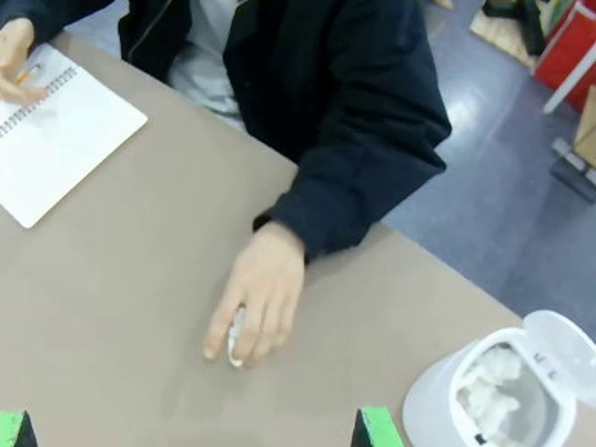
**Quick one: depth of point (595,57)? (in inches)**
66.9 inches

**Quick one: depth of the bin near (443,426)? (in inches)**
19.5 inches

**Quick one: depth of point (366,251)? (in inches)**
26.5 inches

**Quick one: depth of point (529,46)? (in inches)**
85.1 inches

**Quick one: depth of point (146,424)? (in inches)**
21.7 inches

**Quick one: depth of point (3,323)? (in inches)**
22.5 inches

